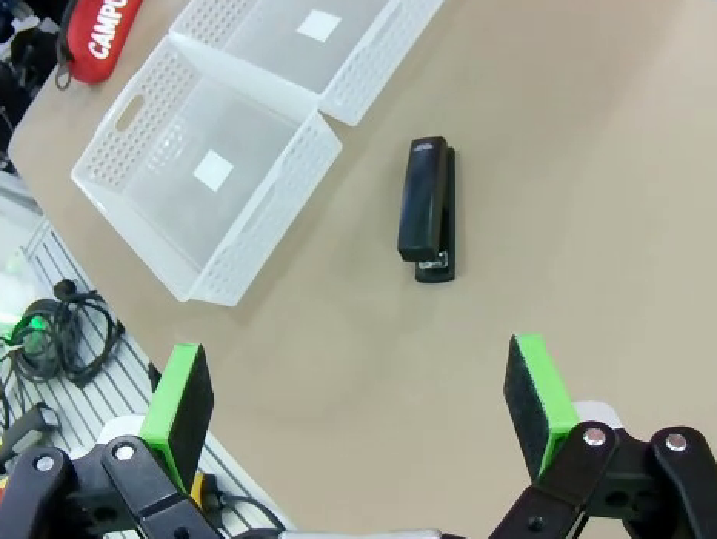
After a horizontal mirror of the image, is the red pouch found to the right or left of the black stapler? Right.
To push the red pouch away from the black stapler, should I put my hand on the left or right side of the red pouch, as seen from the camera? Right.
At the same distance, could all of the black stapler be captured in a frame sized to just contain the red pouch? Yes.
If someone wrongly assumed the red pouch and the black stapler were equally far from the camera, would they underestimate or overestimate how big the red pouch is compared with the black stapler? Underestimate.
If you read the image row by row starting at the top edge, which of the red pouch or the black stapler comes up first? The red pouch.
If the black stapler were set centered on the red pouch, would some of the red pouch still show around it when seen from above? Yes.
